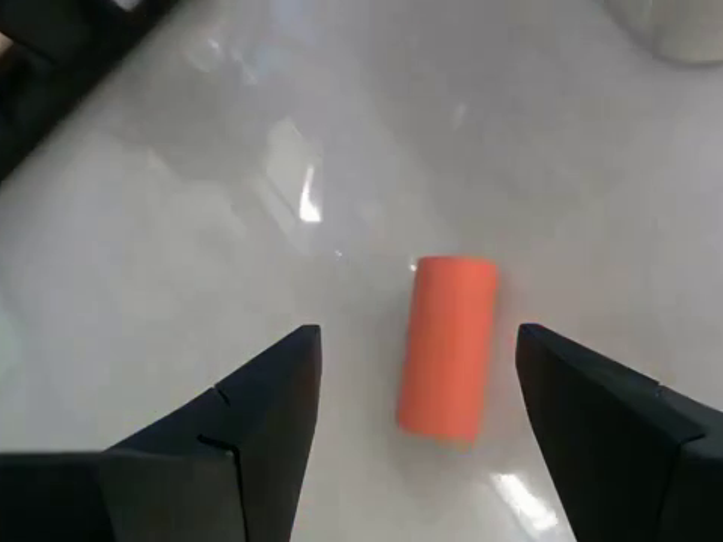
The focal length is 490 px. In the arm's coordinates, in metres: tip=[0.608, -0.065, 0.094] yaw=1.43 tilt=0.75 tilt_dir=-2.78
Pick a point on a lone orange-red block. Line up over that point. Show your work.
Lone orange-red block: pixel (449, 347)
Where the gripper would land: (506, 376)
Offset right in the image ≈ -0.013 m
Offset up in the image ≈ 0.008 m
Image right, in the arm's axes = (cos(yaw), sin(yaw)) = (cos(1.43), sin(1.43)) = (0.140, 0.990)
Image up, in the arm's axes = (-sin(yaw), cos(yaw)) = (-0.990, 0.140)
Move = offset right × image right + offset up × image up = -0.013 × (0.140, 0.990) + 0.008 × (-0.990, 0.140) = (-0.010, -0.012) m
Target = tip + move = (0.608, -0.065) + (-0.010, -0.012) = (0.598, -0.077) m
Distance to move = √((-0.010)² + (-0.012)²) = 0.016 m
Lined up before moving (within 0.02 m)? 0.016 < 0.02, so yes
